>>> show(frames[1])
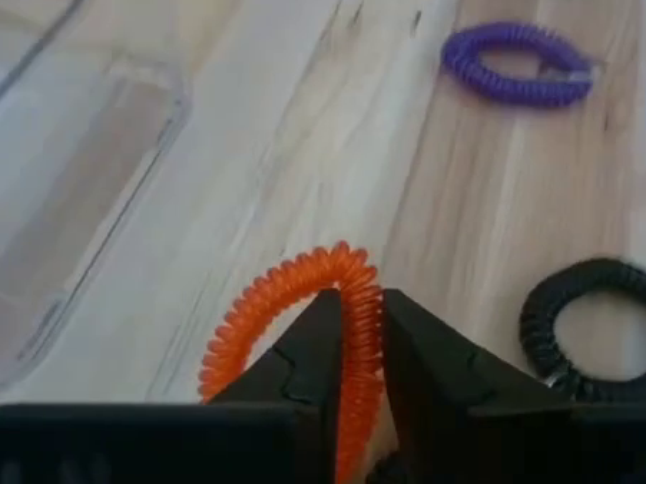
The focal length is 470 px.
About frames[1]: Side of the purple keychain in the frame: right.
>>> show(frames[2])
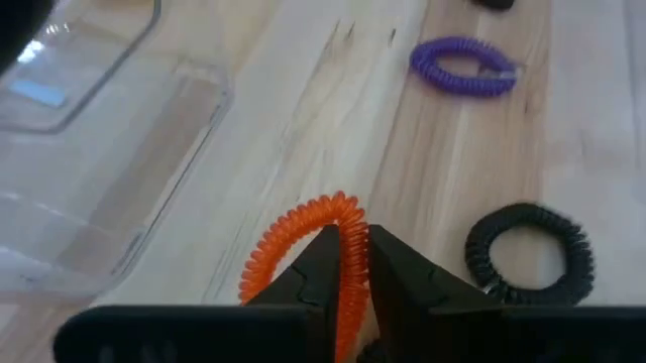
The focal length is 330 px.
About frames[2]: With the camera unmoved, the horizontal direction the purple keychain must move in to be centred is left.
